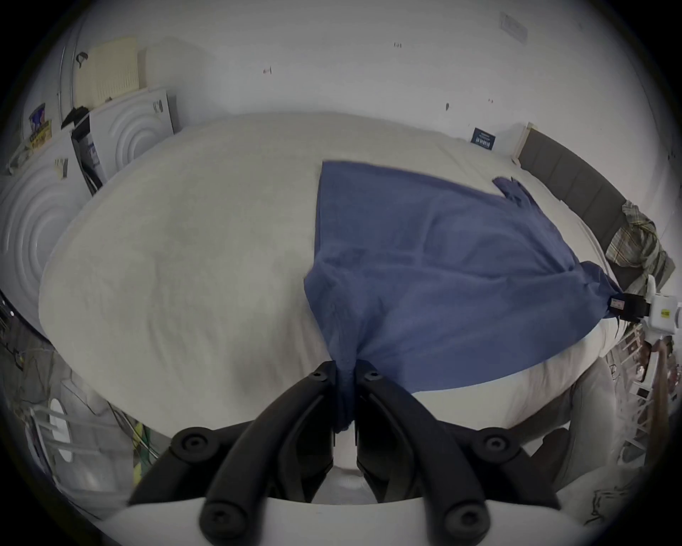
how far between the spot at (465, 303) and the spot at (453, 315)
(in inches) 0.9in
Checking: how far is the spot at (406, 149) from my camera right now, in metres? 0.454m
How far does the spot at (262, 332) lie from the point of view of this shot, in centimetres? 14.9cm
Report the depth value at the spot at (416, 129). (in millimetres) 739mm
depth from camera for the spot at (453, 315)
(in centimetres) 17.3cm
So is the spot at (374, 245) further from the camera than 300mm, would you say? no
